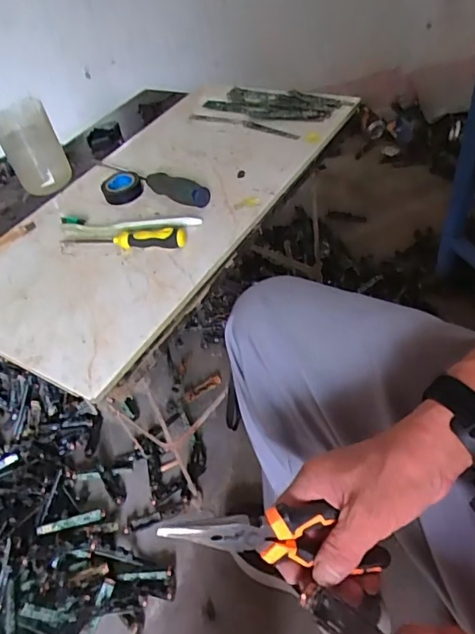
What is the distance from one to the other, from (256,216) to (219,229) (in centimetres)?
4.5

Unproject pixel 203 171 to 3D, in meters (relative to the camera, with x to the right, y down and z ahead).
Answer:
(-0.043, -0.185, 0.629)

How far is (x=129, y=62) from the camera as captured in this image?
1.302 meters

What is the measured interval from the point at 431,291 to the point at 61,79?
3.656ft

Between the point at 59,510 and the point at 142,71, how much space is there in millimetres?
1116

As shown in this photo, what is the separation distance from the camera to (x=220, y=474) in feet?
2.705

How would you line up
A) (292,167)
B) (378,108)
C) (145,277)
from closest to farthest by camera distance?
(145,277), (292,167), (378,108)

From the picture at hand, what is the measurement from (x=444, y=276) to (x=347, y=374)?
0.677 m

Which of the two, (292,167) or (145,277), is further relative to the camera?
(292,167)

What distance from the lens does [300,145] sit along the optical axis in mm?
627

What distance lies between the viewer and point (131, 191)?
623 millimetres

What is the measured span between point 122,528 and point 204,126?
2.076ft

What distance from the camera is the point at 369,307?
44.1cm

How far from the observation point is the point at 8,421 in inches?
36.59

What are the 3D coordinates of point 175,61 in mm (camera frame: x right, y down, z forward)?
(-164, -675, 1304)

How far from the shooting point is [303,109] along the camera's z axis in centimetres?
67.4

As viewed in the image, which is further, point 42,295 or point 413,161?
point 413,161

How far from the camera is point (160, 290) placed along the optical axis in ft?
1.661

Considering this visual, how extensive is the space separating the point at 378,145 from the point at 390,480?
42.03 inches

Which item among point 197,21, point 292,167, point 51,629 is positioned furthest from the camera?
point 197,21

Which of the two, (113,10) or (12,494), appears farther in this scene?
(113,10)

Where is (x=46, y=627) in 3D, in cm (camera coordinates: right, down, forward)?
(-26.1, 42.5, 67.4)

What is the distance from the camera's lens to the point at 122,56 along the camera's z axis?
1287 mm
